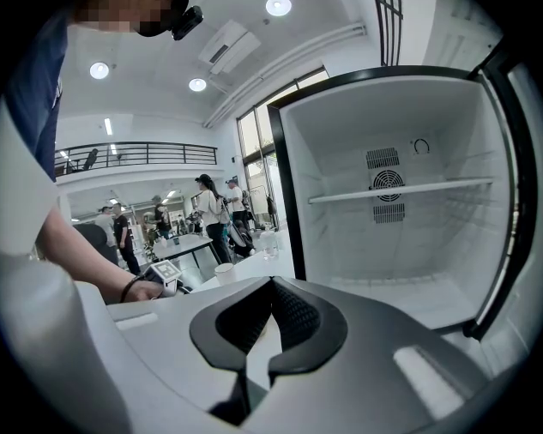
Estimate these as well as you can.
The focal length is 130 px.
depth reading for pixel 250,169 = 13.8 feet
real distance pixel 251,118 to pixel 188,174 = 9.3 feet
pixel 251,118 distance to camera = 12.2 feet
measured distance pixel 321,135 to pixel 250,169 = 14.0 feet
closer to camera (pixel 323,300 vs pixel 350,170) = pixel 323,300
nearest to cam (pixel 321,135|pixel 188,174) = pixel 321,135
